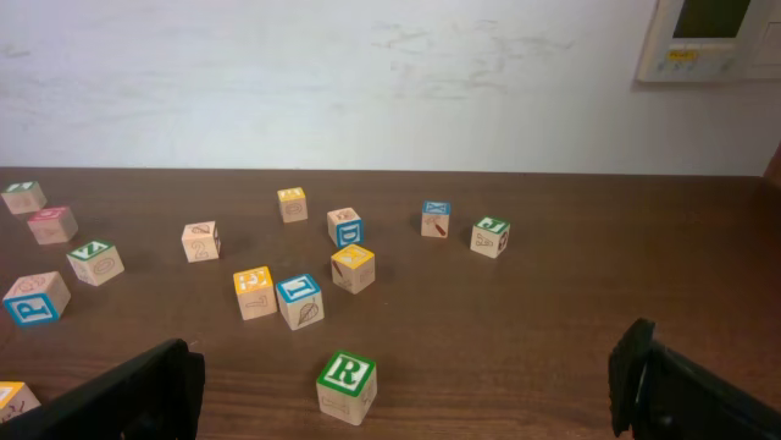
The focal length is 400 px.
Prompt: Suppose a sheet of paper hides the photo's right half. Would most of the yellow corner block at (250, 280) be hidden?
1. yes
2. no
Response: 2.

Prompt: In a left-to-right scan of the image, is the yellow corner block at (250, 280) met before or after the midpoint?
1. before
2. after
Response: 1.

